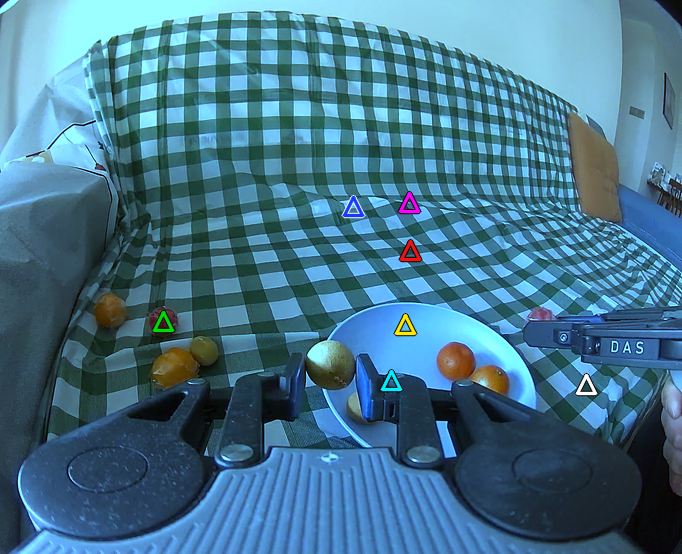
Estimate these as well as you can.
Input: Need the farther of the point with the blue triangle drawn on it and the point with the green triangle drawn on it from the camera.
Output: the point with the blue triangle drawn on it
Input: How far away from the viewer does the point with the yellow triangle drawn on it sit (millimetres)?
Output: about 326 millimetres
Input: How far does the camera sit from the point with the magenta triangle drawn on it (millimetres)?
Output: about 588 millimetres
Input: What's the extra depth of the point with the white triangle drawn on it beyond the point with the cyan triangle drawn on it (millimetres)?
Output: about 152 millimetres
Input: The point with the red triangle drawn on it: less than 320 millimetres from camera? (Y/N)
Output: N
